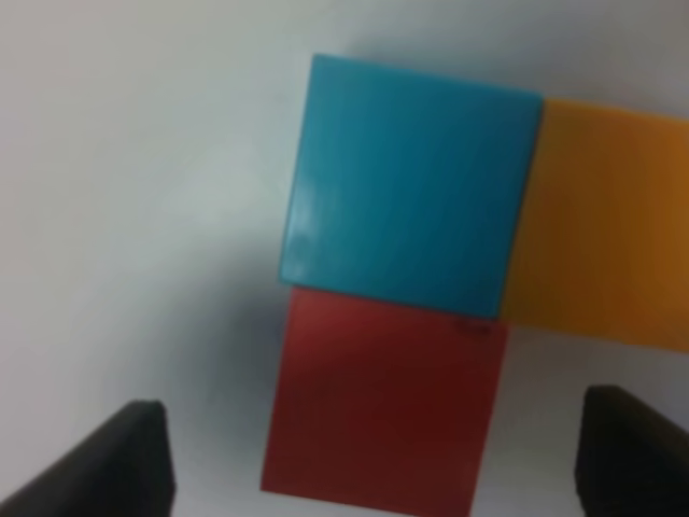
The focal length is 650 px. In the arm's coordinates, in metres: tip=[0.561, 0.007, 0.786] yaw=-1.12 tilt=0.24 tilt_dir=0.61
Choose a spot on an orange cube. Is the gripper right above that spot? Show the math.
Orange cube: at (614, 226)
Spot straight below the gripper: (367, 423)
Error right in the picture ~ 0.046 m
Error up in the picture ~ 0.037 m
Picture right, in the arm's axes = (cos(yaw), sin(yaw)) = (cos(-1.12), sin(-1.12)) = (0.436, -0.900)
Picture up, in the arm's axes = (-sin(yaw), cos(yaw)) = (0.900, 0.436)
Move = error right * picture right + error up * picture up = 0.046 * (0.436, -0.900) + 0.037 * (0.900, 0.436) = (0.053, -0.025) m
Target = tip + move = (0.561, 0.007) + (0.053, -0.025) = (0.614, -0.018) m
Distance to move = sqrt(0.053**2 + (-0.025)**2) = 0.059 m
Lined up (within 0.02 m)? 0.059 >= 0.02, so no
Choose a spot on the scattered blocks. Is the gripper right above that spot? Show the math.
Scattered blocks: at (415, 313)
Spot straight below the gripper: (367, 423)
Error right in the picture ~ 0.009 m
Error up in the picture ~ 0.021 m
Picture right, in the arm's axes = (cos(yaw), sin(yaw)) = (cos(-1.12), sin(-1.12)) = (0.436, -0.900)
Picture up, in the arm's axes = (-sin(yaw), cos(yaw)) = (0.900, 0.436)
Move = error right * picture right + error up * picture up = 0.009 * (0.436, -0.900) + 0.021 * (0.900, 0.436) = (0.023, 0.001) m
Target = tip + move = (0.561, 0.007) + (0.023, 0.001) = (0.584, 0.008) m
Distance to move = sqrt(0.023**2 + 0.001**2) = 0.023 m
Lined up (within 0.02 m)? 0.023 >= 0.02, so no
